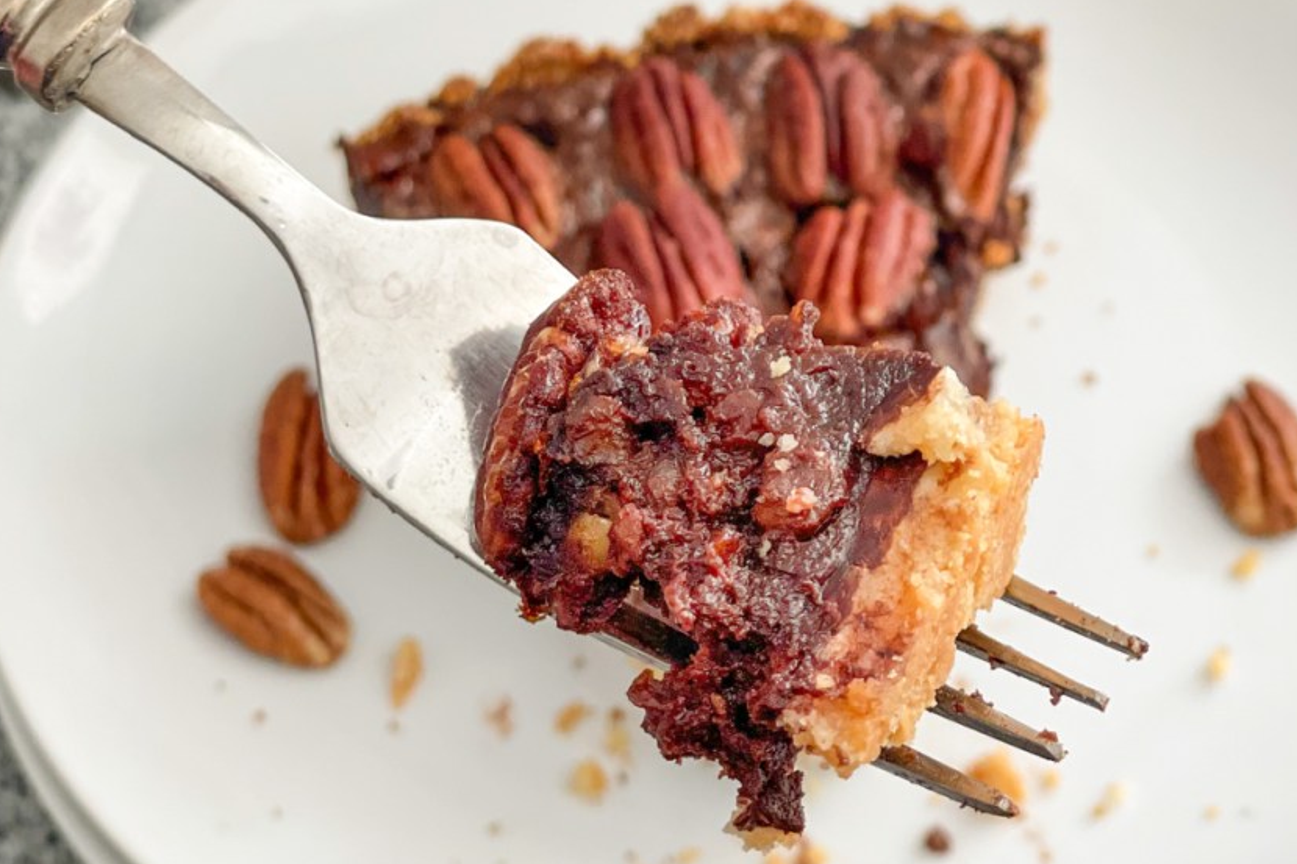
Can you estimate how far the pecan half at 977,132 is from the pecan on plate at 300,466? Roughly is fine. 99 millimetres.
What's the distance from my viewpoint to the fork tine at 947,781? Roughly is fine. 387 millimetres.
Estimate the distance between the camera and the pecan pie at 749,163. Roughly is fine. 441 millimetres.
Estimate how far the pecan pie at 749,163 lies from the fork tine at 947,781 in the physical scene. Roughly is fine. 93 millimetres.
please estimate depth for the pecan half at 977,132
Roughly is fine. 442 millimetres.
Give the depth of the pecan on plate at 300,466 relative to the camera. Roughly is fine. 441 millimetres.
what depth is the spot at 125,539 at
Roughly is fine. 440 millimetres.
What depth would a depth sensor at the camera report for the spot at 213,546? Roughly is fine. 441 millimetres.
